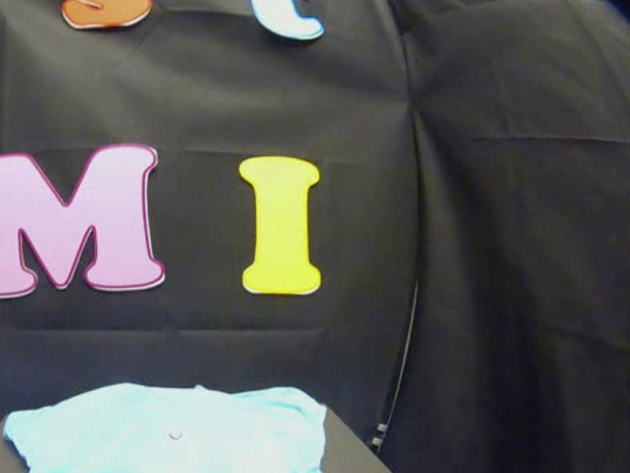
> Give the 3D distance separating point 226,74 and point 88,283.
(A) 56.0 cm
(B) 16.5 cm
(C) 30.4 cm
A
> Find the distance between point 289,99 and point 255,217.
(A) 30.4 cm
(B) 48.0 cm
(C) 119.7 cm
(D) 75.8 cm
A
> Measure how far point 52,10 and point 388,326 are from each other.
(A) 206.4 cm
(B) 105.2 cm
B
